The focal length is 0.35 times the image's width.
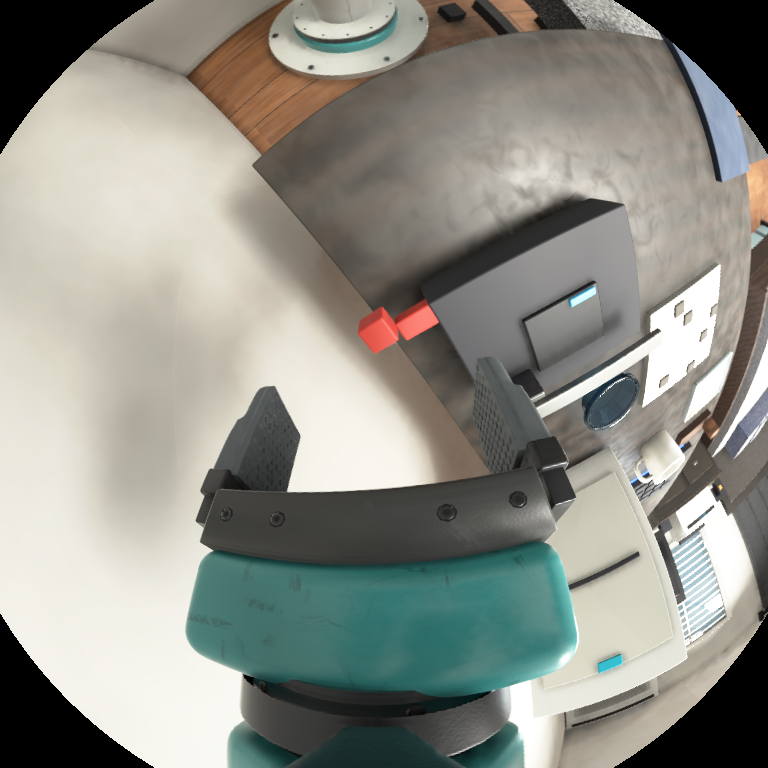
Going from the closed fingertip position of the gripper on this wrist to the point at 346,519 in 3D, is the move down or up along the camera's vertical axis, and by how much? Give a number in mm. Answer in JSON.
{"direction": "down", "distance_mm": 24}

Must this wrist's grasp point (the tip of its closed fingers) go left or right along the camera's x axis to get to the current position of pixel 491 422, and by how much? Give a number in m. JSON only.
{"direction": "right", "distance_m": 0.046}

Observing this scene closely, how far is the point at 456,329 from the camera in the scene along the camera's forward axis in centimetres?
20.1

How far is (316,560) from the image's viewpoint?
2.03 inches

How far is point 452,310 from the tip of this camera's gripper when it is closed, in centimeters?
10.3

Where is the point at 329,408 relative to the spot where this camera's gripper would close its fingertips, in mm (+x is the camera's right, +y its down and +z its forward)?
(-76, 26, 252)

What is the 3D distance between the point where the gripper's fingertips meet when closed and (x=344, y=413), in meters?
0.29

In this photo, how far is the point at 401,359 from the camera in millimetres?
850

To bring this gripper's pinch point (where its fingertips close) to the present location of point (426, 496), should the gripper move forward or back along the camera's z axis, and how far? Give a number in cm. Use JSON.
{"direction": "back", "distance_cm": 7.0}

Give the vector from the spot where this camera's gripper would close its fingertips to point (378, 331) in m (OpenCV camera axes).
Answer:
(-0.001, -0.045, 0.053)

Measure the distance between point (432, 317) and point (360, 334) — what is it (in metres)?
0.06

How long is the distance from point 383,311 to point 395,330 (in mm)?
16

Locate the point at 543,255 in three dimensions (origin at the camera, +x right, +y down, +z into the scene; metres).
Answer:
(0.118, -0.095, 0.160)

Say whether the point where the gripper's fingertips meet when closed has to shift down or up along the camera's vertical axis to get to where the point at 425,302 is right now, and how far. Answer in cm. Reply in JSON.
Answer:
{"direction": "up", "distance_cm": 7.0}

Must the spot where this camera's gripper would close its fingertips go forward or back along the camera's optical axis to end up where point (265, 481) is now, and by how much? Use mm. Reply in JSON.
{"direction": "back", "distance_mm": 31}

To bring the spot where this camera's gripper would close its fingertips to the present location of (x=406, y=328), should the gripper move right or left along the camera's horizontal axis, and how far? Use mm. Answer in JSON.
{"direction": "right", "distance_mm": 20}

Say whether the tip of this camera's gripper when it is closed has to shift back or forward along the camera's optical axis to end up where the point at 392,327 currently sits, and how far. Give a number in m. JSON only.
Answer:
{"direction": "forward", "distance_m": 0.058}

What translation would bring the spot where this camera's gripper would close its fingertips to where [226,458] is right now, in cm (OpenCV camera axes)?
(-5.7, 2.0, -4.3)

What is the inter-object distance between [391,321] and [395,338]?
16 millimetres

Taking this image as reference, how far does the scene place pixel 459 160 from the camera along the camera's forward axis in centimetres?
15.7
